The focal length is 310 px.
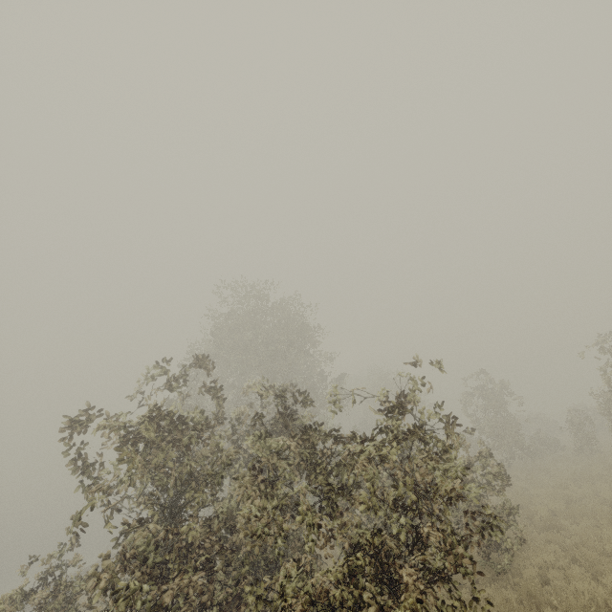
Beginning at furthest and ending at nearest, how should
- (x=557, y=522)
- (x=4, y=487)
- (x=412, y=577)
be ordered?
(x=4, y=487) → (x=557, y=522) → (x=412, y=577)

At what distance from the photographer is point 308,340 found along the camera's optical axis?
22.4m

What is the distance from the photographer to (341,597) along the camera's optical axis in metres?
5.24

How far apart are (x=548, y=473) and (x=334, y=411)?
20.8m

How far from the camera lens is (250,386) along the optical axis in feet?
37.0

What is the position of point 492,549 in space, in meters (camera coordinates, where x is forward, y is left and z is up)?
(8.99, -5.49, -7.15)

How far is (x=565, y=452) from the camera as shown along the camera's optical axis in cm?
2317

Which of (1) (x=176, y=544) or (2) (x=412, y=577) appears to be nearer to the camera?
(2) (x=412, y=577)

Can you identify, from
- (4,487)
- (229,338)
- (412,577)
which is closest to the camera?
(412,577)

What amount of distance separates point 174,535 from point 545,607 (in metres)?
8.82

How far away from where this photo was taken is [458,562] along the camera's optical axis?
4.85 m

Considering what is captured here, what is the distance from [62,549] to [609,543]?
14.9 metres

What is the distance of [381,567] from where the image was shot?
5.38 meters

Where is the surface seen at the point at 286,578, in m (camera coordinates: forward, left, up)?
(5.30, 0.34, -4.71)

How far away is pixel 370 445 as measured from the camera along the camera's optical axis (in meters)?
5.59

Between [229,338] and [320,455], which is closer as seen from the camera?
[320,455]

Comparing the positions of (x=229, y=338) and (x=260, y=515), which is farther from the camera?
(x=229, y=338)

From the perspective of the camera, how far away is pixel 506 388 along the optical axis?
942 inches

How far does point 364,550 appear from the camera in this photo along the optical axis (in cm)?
545
